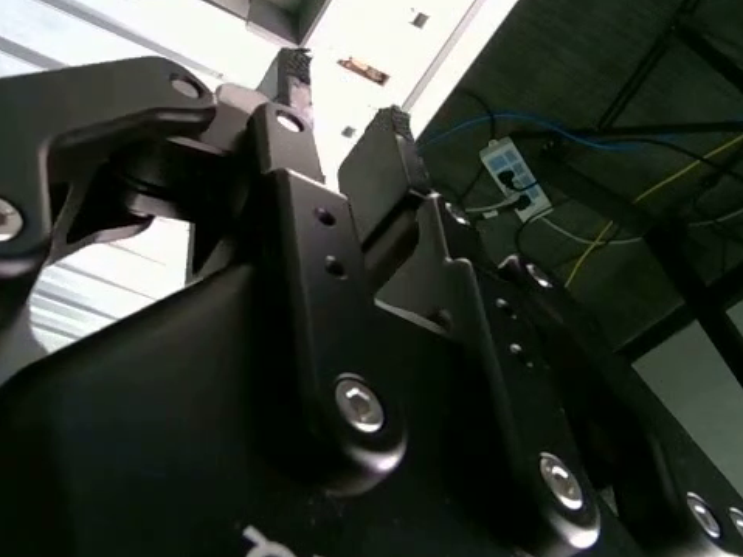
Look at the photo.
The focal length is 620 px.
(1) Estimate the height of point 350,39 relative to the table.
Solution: It's 0 millimetres up.
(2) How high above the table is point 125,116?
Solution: It's 248 millimetres up.
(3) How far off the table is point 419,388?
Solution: It's 282 millimetres up.
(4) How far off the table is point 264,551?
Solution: It's 309 millimetres up.
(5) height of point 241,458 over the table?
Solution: It's 300 millimetres up.
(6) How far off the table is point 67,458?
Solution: It's 305 millimetres up.
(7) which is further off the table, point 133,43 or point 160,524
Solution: It's point 160,524.
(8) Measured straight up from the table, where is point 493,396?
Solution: Its height is 284 millimetres.
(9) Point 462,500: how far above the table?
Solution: It's 297 millimetres up.
